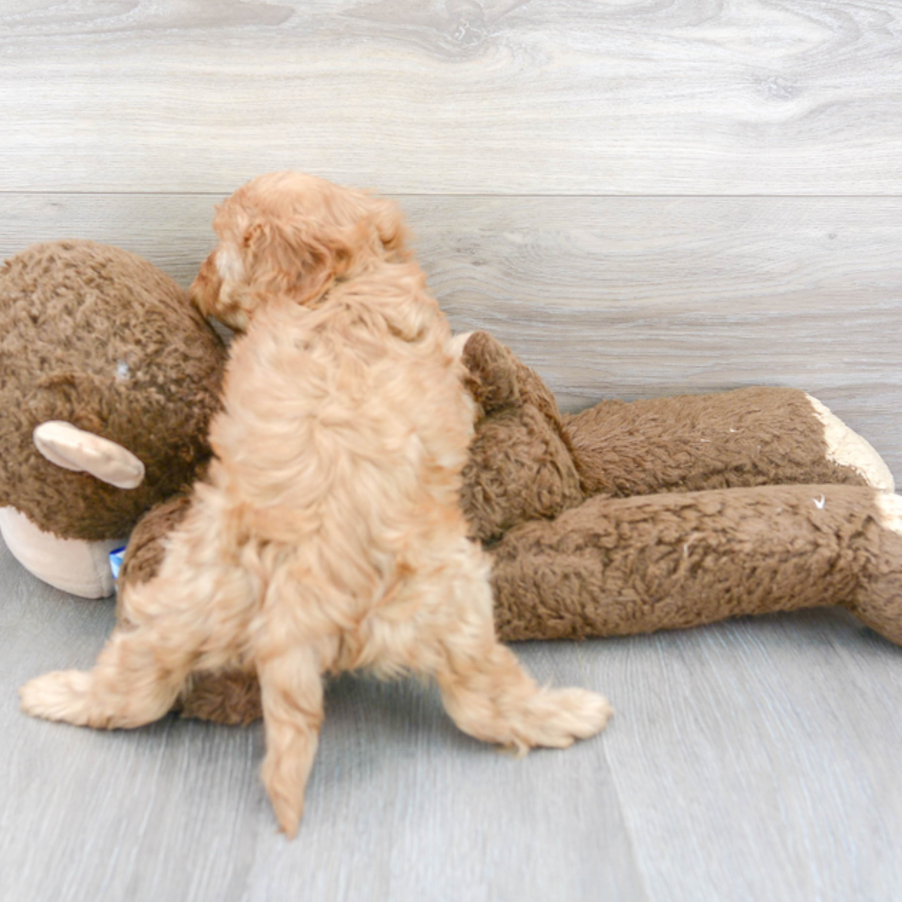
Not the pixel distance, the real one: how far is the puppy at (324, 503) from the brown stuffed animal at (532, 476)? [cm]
19.6 cm
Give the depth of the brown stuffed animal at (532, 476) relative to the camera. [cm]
81.1 cm
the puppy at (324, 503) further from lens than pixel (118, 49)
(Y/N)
N
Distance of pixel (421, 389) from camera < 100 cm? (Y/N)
Y
